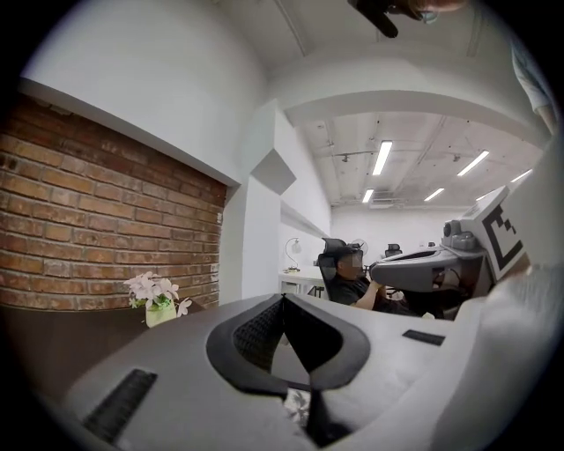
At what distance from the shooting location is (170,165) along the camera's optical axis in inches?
19.68

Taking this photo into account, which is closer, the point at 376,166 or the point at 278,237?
the point at 278,237

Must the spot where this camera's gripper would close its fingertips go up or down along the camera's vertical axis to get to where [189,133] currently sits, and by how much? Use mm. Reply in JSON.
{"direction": "up", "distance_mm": 475}

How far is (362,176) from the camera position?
331.4cm

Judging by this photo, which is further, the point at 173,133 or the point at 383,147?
the point at 383,147

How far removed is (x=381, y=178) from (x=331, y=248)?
360.3 centimetres

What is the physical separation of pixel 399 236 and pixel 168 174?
5753mm

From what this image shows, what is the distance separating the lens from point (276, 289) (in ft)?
3.308

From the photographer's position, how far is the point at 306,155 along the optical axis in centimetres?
227.2

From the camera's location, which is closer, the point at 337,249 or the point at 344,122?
the point at 337,249

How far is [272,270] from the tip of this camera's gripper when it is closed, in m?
0.912

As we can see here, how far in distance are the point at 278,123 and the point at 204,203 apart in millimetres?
721

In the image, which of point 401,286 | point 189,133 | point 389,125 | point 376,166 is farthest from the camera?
point 376,166

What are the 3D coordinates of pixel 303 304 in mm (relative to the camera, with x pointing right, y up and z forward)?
(14, -54, 83)

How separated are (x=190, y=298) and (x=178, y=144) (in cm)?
73.9

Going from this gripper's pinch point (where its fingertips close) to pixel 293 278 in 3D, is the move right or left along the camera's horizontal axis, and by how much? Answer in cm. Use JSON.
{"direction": "right", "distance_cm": 10.1}

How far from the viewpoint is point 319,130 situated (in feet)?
6.843

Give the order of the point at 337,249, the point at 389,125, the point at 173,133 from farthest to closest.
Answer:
the point at 389,125 → the point at 337,249 → the point at 173,133

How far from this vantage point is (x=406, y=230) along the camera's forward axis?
3.727m

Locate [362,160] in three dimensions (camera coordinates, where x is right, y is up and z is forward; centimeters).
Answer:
(189.4, 156.2, 270.8)

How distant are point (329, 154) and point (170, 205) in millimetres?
3060

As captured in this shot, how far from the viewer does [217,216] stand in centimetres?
77.5

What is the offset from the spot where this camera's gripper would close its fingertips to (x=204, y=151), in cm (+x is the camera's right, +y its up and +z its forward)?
(-39.0, 42.1, 43.4)

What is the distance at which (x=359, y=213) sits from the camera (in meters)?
4.503

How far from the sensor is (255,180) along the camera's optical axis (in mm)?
823

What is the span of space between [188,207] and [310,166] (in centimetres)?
240.5

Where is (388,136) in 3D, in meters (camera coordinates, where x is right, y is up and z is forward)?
(2.082, 1.772, 1.929)
